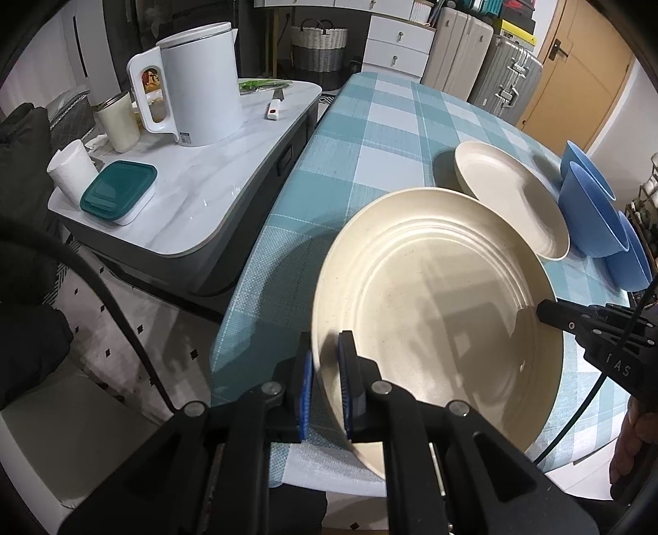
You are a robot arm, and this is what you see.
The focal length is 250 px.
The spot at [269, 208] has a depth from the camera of 47.2 centimeters.
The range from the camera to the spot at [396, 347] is 14.8 centimeters.
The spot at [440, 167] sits 27.1 centimeters from the camera.
